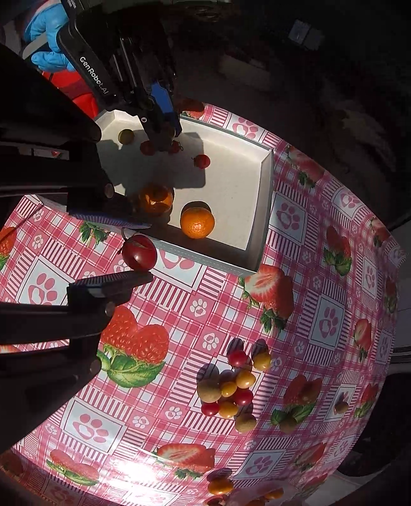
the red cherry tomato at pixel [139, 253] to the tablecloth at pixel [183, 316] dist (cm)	12
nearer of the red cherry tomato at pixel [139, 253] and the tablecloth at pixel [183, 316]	red cherry tomato
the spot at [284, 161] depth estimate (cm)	30
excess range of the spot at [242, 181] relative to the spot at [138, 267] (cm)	16
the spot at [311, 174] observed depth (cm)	29
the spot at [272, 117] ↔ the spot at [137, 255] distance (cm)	158
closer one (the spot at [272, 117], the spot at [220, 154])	spot at [220, 154]
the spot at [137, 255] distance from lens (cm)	11
